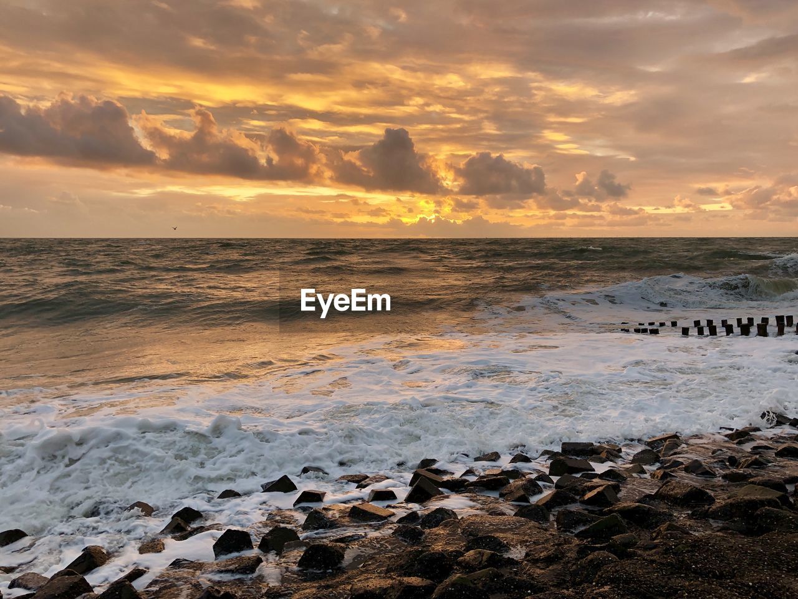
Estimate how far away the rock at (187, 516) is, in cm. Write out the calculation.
Opposite edges: (171, 518), (202, 515)
Actual size ≈ 30.4 cm
Apparent size = √((202 - 171)² + (518 - 515)²) = 31 px
Focal length ≈ 530 px
Depth = focal length × actual size / apparent size = 530 × 30.4 / 31 = 519.7 cm
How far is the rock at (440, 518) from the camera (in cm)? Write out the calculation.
Opposite edges: (419, 525), (454, 511)
Actual size ≈ 34.7 cm
Apparent size = √((454 - 419)² + (525 - 511)²) = 38 px
Depth = focal length × actual size / apparent size = 530 × 34.7 / 38 = 484.0 cm
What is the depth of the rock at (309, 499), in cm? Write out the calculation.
Opposite edges: (295, 499), (325, 494)
Actual size ≈ 31.7 cm
Apparent size = √((325 - 295)² + (499 - 494)²) = 30 px
Depth = focal length × actual size / apparent size = 530 × 31.7 / 30 = 560.0 cm
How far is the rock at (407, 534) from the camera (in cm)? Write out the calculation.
Opposite edges: (394, 528), (421, 539)
Actual size ≈ 25.2 cm
Apparent size = √((421 - 394)² + (539 - 528)²) = 29 px
Depth = focal length × actual size / apparent size = 530 × 25.2 / 29 = 460.6 cm
